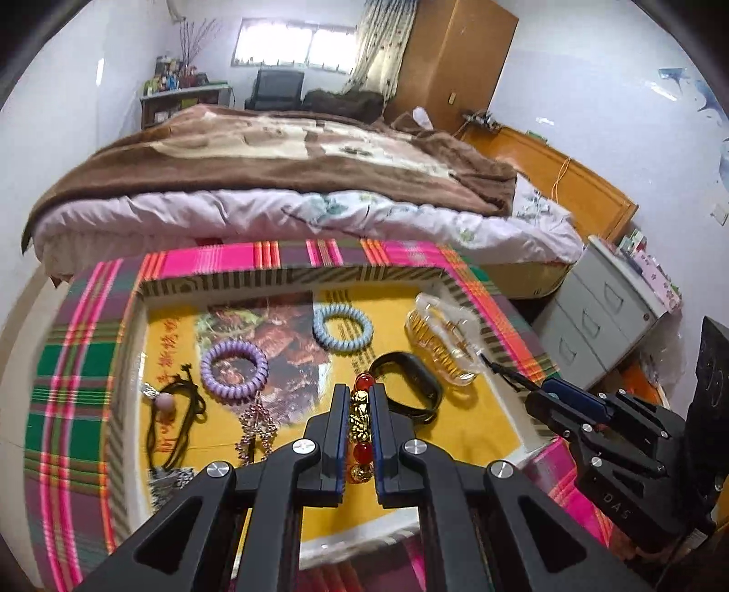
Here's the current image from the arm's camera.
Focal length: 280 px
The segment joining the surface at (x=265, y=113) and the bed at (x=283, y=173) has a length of 126.1 centimeters.
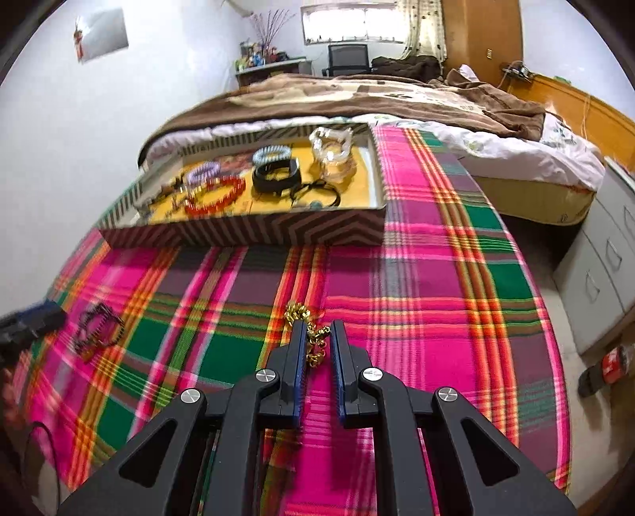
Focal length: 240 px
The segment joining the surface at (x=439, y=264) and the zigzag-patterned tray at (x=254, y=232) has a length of 14.3 centimeters.
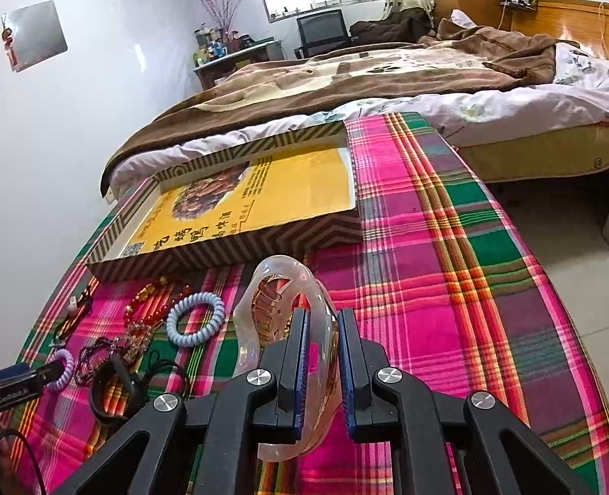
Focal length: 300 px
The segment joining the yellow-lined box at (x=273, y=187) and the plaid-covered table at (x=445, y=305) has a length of 24.7 centimeters.
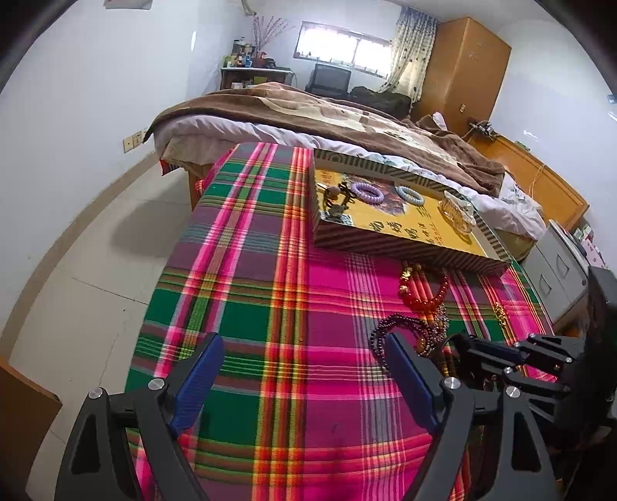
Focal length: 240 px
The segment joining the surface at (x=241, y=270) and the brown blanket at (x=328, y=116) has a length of 109.7 centimeters.
